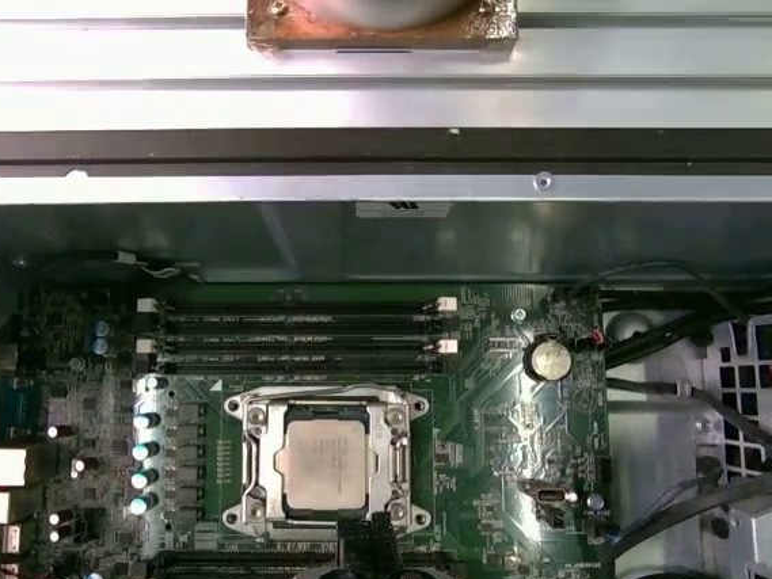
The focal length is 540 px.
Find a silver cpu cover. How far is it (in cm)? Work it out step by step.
Position in the image: (255, 456)
Endpoints: (324, 386), (327, 525)
Apparent size = sqrt((327 - 324)^2 + (525 - 386)^2) = 139 px
Physical size: about 6.8 cm
Depth = focal length * physical size / apparent size = 540 * 6.8 / 139 = 26.4 cm
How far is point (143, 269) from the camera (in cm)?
25.4
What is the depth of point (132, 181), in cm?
13.2
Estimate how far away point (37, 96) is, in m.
0.32
